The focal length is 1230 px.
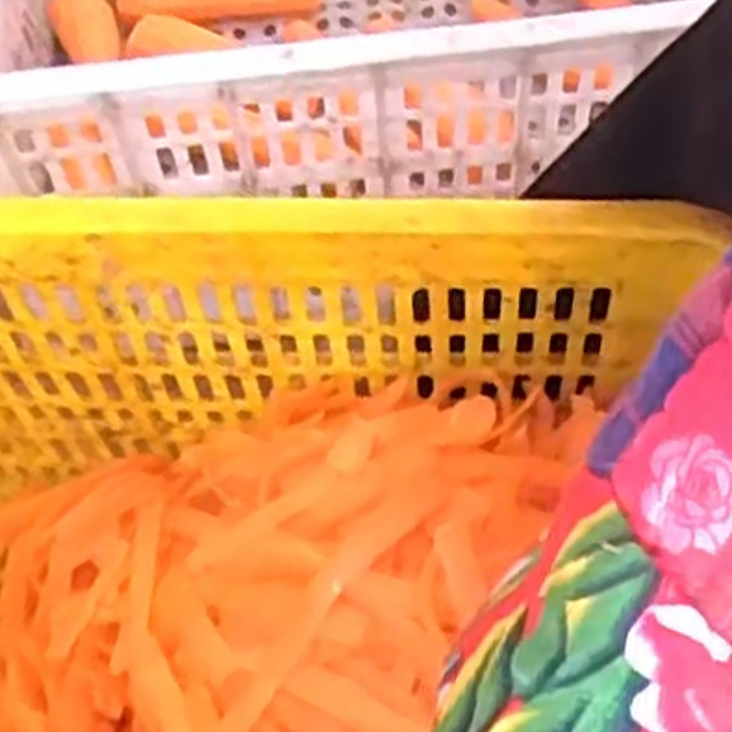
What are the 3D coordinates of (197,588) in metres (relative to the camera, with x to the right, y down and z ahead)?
(-0.080, 0.105, 0.602)

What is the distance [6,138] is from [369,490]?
265 mm

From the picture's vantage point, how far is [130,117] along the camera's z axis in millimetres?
633

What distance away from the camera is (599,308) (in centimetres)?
57.2

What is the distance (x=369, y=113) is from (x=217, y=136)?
84 millimetres

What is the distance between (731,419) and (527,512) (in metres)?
0.337

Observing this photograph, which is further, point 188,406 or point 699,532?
point 188,406

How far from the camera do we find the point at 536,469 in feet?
1.964

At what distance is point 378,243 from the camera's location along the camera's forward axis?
52.6 cm

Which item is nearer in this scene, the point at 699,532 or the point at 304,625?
the point at 699,532

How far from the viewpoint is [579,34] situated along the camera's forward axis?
23.39 inches

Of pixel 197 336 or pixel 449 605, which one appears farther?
pixel 197 336

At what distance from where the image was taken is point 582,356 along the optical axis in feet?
1.995

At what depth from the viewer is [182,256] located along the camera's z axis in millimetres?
537

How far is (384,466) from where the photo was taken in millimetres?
590

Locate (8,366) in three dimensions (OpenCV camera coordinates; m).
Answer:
(-0.182, -0.001, 0.639)

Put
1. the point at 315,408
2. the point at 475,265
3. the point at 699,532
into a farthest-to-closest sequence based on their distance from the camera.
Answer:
the point at 315,408, the point at 475,265, the point at 699,532

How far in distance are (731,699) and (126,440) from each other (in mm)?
519

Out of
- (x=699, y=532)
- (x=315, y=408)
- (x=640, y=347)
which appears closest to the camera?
(x=699, y=532)

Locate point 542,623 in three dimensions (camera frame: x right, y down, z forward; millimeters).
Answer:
(36, 53, 258)

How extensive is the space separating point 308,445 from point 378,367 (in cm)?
5.3

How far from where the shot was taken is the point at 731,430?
246 mm

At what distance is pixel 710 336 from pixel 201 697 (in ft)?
1.292
